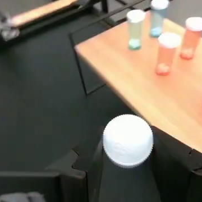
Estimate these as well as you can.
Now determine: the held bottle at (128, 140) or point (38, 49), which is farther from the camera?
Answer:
Point (38, 49), it's more distant.
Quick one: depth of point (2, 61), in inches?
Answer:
Its depth is about 23.3 inches.
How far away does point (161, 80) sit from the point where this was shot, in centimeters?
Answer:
The depth is 27.7 centimeters.
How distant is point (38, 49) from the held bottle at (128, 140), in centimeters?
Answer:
Straight line: 59.5 centimeters.
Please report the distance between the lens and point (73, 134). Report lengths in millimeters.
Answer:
It's about 407 millimeters away.
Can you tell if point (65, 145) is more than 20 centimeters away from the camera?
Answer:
Yes.
